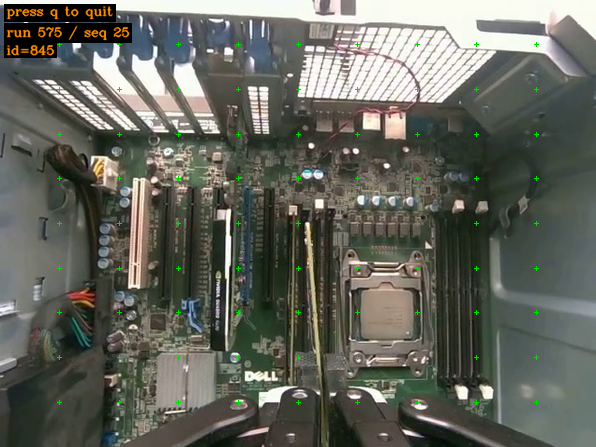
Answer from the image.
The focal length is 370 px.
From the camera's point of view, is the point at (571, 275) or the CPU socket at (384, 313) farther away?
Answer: the CPU socket at (384, 313)
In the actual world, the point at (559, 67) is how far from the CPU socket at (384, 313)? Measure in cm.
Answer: 19.7 centimetres
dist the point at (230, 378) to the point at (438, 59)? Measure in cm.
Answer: 26.9 centimetres
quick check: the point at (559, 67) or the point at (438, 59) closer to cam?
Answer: the point at (559, 67)
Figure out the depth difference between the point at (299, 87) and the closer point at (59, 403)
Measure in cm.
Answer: 4.7 centimetres
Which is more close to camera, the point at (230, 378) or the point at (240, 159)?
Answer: the point at (240, 159)
